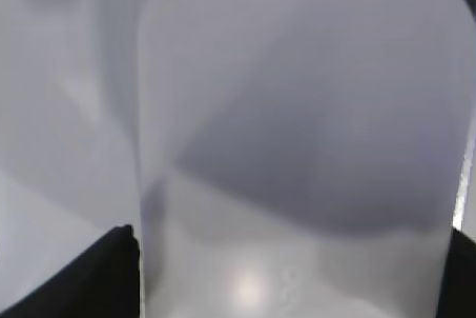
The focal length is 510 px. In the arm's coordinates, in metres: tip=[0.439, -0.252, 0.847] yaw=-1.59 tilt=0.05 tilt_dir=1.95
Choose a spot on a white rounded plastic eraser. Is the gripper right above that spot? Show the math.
White rounded plastic eraser: pixel (301, 179)
Where the gripper would land: (277, 256)
Offset right in the image ~ 0.004 m
Offset up in the image ~ 0.028 m
Image right, in the arm's axes = (cos(yaw), sin(yaw)) = (cos(-1.59), sin(-1.59)) = (-0.019, -1.000)
Image up, in the arm's axes = (-sin(yaw), cos(yaw)) = (1.000, -0.019)
Move = offset right * image right + offset up * image up = 0.004 * (-0.019, -1.000) + 0.028 * (1.000, -0.019) = (0.028, -0.005) m
Goal = tip + move = (0.439, -0.252) + (0.028, -0.005) = (0.467, -0.257) m
Distance to move = sqrt(0.028**2 + (-0.005)**2) = 0.028 m
Lined up (within 0.02 m)? 0.028 >= 0.02, so no
